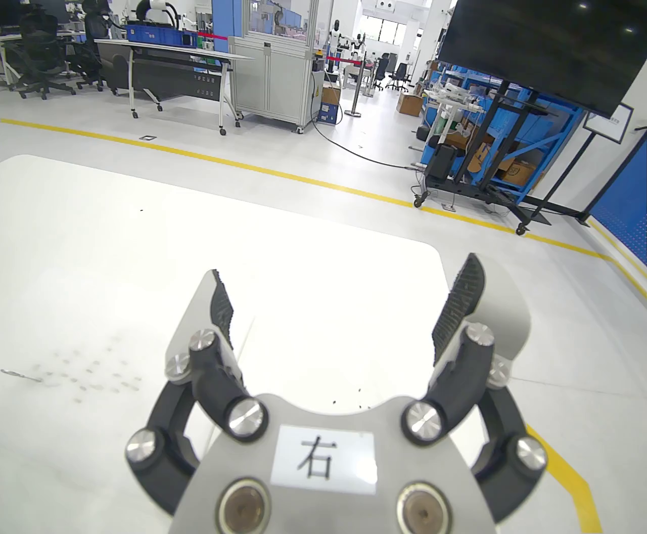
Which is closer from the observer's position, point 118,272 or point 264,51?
point 118,272

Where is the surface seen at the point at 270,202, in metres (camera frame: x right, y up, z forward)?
(-0.395, 0.372, 1.798)

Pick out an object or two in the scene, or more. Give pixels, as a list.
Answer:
- key (19, 375)

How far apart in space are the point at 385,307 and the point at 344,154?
8.560 ft

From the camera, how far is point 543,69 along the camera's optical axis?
1505 millimetres

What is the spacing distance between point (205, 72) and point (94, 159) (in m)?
1.39

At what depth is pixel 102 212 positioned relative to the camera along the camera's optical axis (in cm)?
41.6

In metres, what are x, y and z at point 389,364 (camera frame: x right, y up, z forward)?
(0.087, -0.147, 0.306)

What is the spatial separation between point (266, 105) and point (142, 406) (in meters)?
3.30

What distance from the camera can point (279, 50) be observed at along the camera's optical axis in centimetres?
250.9

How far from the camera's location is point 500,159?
6.590ft

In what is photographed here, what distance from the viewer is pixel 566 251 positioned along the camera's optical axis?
73.10 inches

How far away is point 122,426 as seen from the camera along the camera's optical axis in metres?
0.21

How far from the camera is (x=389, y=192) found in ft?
7.21

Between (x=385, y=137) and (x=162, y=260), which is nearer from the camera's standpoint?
(x=162, y=260)

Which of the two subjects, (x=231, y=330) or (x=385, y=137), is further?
(x=385, y=137)

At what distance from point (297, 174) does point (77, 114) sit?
285.2 centimetres

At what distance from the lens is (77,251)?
34.6 centimetres
